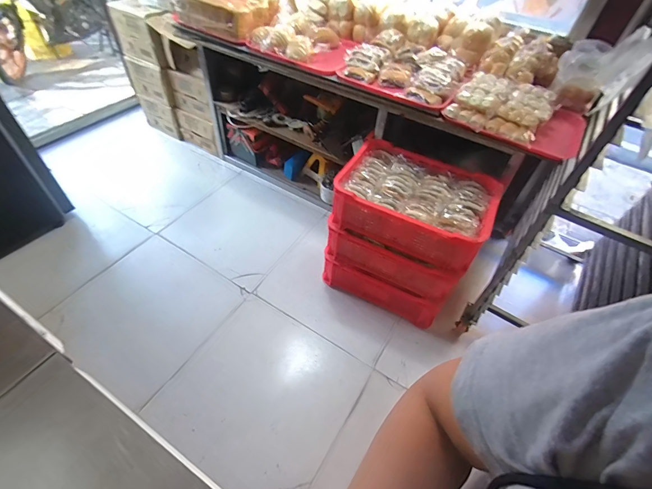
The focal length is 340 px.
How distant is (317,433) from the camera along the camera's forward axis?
3.668 feet

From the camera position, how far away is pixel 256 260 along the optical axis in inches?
59.27

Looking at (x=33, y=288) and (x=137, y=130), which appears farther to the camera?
(x=137, y=130)

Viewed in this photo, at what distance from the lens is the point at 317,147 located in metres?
1.472

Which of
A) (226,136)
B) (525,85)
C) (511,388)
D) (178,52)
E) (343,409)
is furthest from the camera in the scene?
(226,136)

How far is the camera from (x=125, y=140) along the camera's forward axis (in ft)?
6.499

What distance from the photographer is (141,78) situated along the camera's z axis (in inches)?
70.57

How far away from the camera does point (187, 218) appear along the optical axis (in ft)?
5.310

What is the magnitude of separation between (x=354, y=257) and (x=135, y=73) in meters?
1.571

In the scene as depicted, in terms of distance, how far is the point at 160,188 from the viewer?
174.5 cm

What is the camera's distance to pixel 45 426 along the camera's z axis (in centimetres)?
45.4

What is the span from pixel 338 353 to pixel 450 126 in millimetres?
883

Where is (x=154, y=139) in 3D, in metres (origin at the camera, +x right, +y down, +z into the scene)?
(-1.022, -0.624, 2.013)

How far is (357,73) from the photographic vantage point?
3.665 ft

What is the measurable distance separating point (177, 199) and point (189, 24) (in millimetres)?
772

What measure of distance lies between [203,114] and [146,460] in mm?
1701

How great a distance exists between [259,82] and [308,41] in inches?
17.19

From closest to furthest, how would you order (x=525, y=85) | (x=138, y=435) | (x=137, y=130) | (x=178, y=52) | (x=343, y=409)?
(x=138, y=435) → (x=525, y=85) → (x=343, y=409) → (x=178, y=52) → (x=137, y=130)

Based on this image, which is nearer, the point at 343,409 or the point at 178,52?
the point at 343,409

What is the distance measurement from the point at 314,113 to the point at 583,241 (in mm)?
1394

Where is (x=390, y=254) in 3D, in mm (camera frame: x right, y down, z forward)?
(221, 36, 1164)

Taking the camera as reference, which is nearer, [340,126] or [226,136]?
[340,126]

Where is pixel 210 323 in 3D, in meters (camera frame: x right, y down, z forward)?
(-0.450, 0.310, 1.319)
